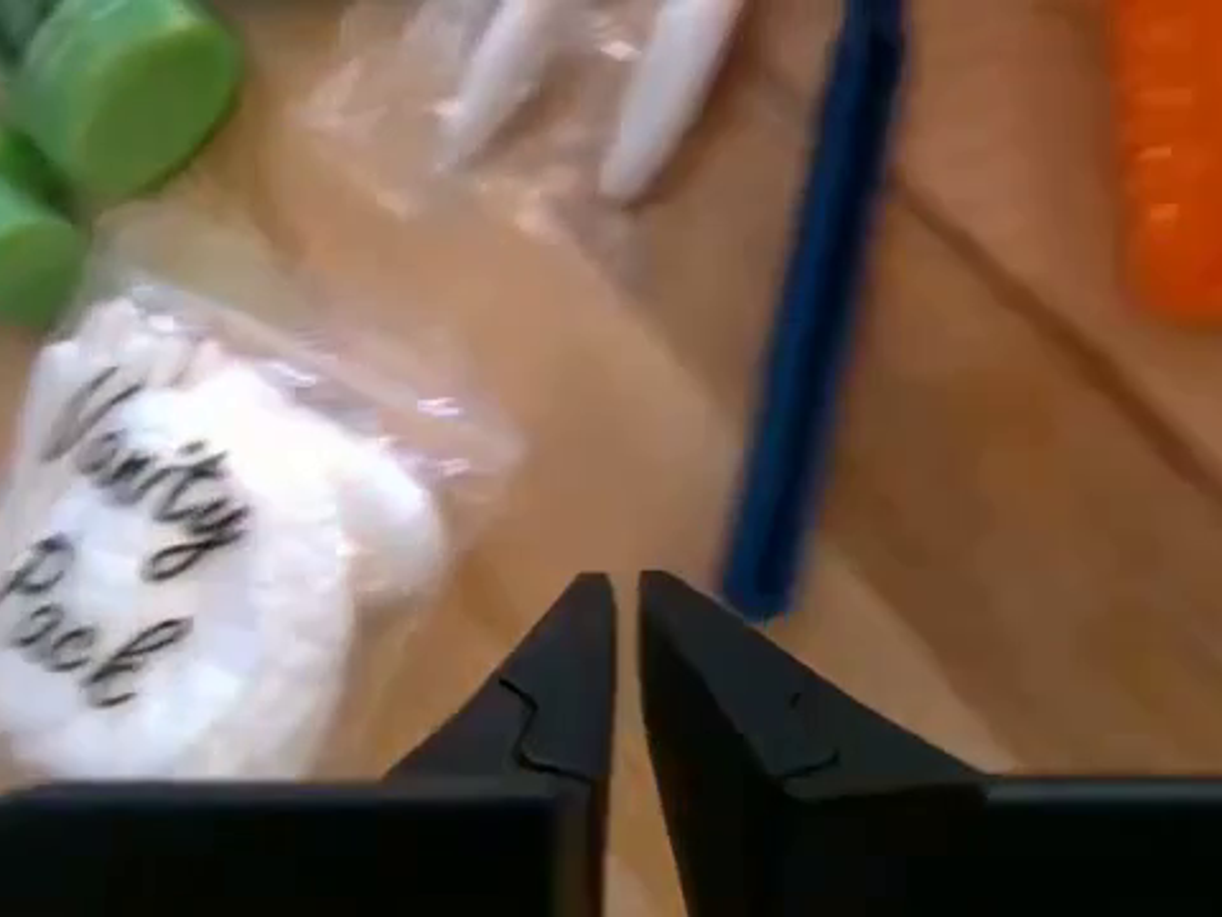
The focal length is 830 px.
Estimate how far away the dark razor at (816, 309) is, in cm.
11.9
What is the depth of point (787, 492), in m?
0.119
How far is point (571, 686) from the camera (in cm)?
7.2
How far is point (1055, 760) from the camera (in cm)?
10.8
